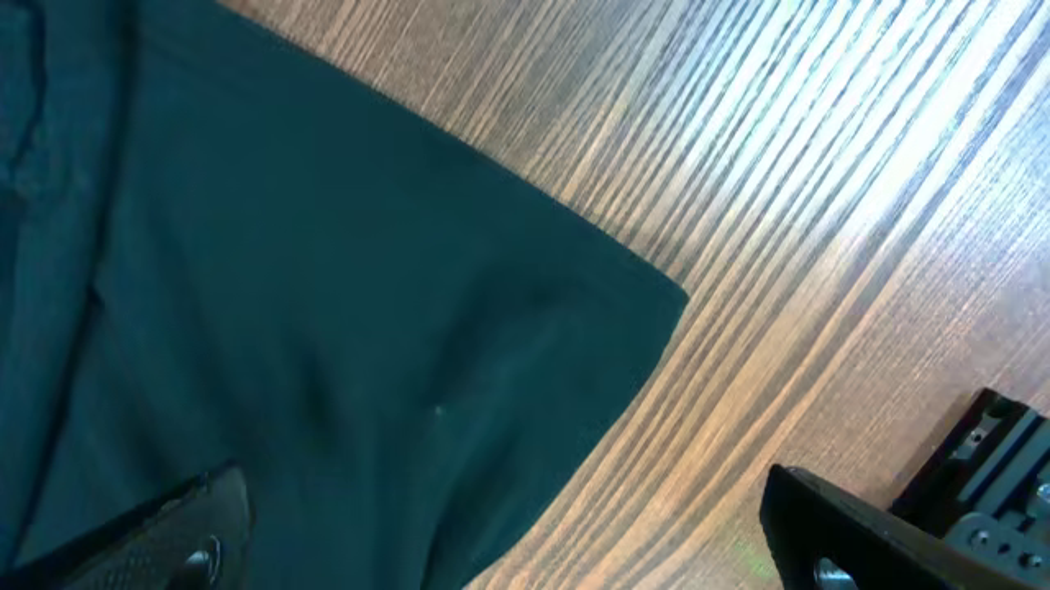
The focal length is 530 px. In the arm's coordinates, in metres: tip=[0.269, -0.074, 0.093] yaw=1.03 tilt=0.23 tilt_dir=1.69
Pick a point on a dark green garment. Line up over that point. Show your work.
Dark green garment: pixel (307, 304)
Spot straight below the gripper: (469, 307)
Error right in the image ~ -0.056 m
Error up in the image ~ 0.005 m
Image right, in the arm's axes = (cos(yaw), sin(yaw)) = (cos(1.03), sin(1.03)) = (0.515, 0.857)
Image up, in the arm's axes = (-sin(yaw), cos(yaw)) = (-0.857, 0.515)
Move = error right * image right + error up * image up = -0.056 * (0.515, 0.857) + 0.005 * (-0.857, 0.515) = (-0.033, -0.045) m
Goal = tip + move = (0.269, -0.074) + (-0.033, -0.045) = (0.236, -0.119) m
Distance to move = sqrt((-0.033)**2 + (-0.045)**2) = 0.056 m
Lined up before the move (within 0.02 m)? 0.056 >= 0.02, so no
